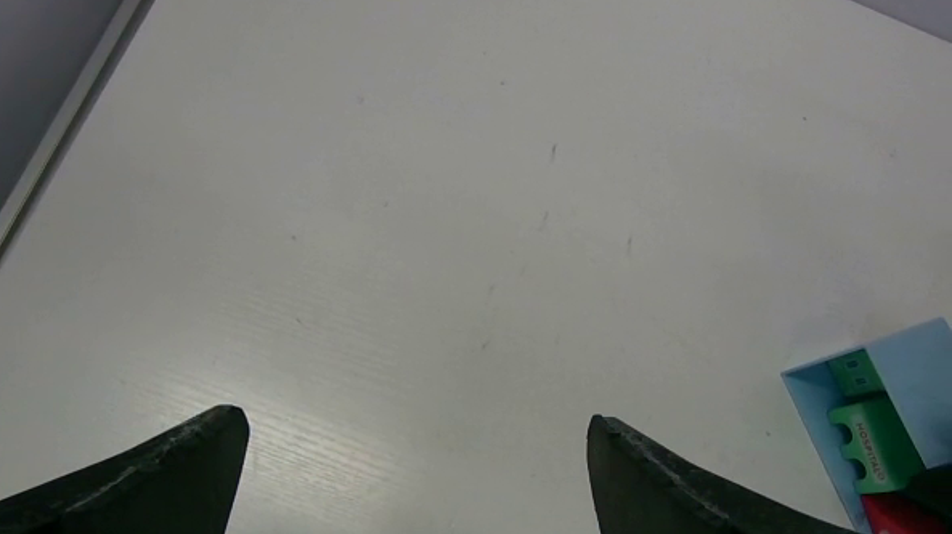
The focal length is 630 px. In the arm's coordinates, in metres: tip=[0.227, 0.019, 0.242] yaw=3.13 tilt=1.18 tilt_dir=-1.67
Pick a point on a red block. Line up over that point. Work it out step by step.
Red block: pixel (901, 521)
Spot straight below the gripper: (351, 494)
Error right in the image ≈ 0.354 m
Error up in the image ≈ -0.014 m
Image right, in the arm's axes = (cos(yaw), sin(yaw)) = (cos(3.13), sin(3.13)) = (-1.000, 0.012)
Image up, in the arm's axes = (-sin(yaw), cos(yaw)) = (-0.012, -1.000)
Move = error right × image right + error up × image up = 0.354 × (-1.000, 0.012) + (-0.014) × (-0.012, -1.000) = (-0.354, 0.018) m
Goal = tip + move = (0.227, 0.019) + (-0.354, 0.018) = (-0.127, 0.037) m
Length of the move = √((-0.354)² + 0.018²) = 0.354 m
Already lined up (within 0.02 m)? 0.354 ≥ 0.02, so no
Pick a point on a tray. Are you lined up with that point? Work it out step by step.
Tray: pixel (888, 356)
Spot straight below the gripper: (351, 494)
Error right in the image ≈ 0.308 m
Error up in the image ≈ 0.080 m
Image right, in the arm's axes = (cos(yaw), sin(yaw)) = (cos(3.13), sin(3.13)) = (-1.000, 0.012)
Image up, in the arm's axes = (-sin(yaw), cos(yaw)) = (-0.012, -1.000)
Move = error right × image right + error up × image up = 0.308 × (-1.000, 0.012) + 0.080 × (-0.012, -1.000) = (-0.309, -0.076) m
Goal = tip + move = (0.227, 0.019) + (-0.309, -0.076) = (-0.082, -0.057) m
Length of the move = √((-0.309)² + (-0.076)²) = 0.318 m
Lined up (within 0.02 m)? 0.318 ≥ 0.02, so no
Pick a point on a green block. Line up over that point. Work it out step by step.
Green block: pixel (872, 445)
Spot straight below the gripper: (351, 494)
Error right in the image ≈ 0.328 m
Error up in the image ≈ 0.034 m
Image right, in the arm's axes = (cos(yaw), sin(yaw)) = (cos(3.13), sin(3.13)) = (-1.000, 0.012)
Image up, in the arm's axes = (-sin(yaw), cos(yaw)) = (-0.012, -1.000)
Move = error right × image right + error up × image up = 0.328 × (-1.000, 0.012) + 0.034 × (-0.012, -1.000) = (-0.328, -0.030) m
Goal = tip + move = (0.227, 0.019) + (-0.328, -0.030) = (-0.101, -0.011) m
Length of the move = √((-0.328)² + (-0.030)²) = 0.329 m
Already lined up (within 0.02 m)? 0.329 ≥ 0.02, so no
